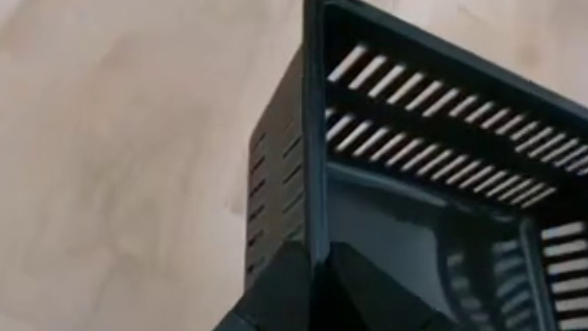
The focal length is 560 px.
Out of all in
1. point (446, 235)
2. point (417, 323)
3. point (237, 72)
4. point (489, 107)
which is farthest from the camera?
point (237, 72)

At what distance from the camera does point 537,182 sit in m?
0.201

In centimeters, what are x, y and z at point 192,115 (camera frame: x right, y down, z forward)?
(-5.4, -2.6, 29.3)

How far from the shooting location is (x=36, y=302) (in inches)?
8.78

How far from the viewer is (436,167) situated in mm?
189

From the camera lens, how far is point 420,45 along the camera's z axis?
0.492ft

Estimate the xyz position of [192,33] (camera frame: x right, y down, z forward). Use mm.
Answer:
(-58, -75, 315)

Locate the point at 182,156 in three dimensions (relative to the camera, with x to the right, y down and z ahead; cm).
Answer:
(-5.7, -0.4, 28.0)

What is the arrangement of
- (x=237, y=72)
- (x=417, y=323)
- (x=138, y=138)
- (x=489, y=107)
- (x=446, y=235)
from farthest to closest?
(x=237, y=72) > (x=138, y=138) > (x=446, y=235) > (x=489, y=107) > (x=417, y=323)

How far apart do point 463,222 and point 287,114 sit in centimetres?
9.8

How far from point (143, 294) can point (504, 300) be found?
148 millimetres

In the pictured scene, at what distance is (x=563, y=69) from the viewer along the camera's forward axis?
44.9 cm

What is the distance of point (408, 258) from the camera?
0.181m

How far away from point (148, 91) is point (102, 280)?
102mm

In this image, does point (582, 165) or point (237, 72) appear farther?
point (237, 72)

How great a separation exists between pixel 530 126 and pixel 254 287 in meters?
0.127

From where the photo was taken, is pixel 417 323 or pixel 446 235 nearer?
pixel 417 323

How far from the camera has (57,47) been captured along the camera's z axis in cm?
27.6

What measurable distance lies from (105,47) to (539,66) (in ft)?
1.065

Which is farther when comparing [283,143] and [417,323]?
[283,143]

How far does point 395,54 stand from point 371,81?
11 mm

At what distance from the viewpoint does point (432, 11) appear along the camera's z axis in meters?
0.414

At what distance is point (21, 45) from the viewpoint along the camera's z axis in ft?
0.880
